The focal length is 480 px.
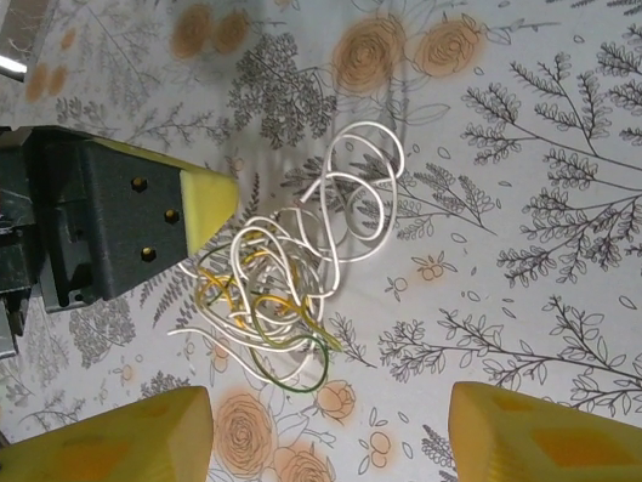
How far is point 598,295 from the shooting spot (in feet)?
0.516

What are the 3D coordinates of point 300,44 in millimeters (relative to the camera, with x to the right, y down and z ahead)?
(-11, -107, 254)

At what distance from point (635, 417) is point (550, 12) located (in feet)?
0.489

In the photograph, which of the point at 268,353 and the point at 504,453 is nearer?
the point at 504,453

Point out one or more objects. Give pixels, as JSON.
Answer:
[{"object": "cables", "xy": [285, 265]}]

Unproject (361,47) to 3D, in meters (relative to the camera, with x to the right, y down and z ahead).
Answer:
(0.020, -0.095, 0.231)

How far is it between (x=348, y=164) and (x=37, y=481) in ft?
0.597

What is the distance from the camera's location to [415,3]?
8.55 inches

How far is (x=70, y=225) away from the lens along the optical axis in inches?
6.74

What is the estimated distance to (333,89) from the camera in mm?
236

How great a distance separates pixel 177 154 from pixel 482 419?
263mm

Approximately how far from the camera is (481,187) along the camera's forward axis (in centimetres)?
18.6

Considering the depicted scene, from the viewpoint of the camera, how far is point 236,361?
24.2cm

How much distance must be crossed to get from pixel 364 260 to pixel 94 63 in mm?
306

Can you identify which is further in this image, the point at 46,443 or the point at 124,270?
the point at 124,270

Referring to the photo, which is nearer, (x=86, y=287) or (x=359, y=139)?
(x=86, y=287)

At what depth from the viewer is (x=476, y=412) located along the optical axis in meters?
0.079

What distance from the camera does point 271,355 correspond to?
0.757ft
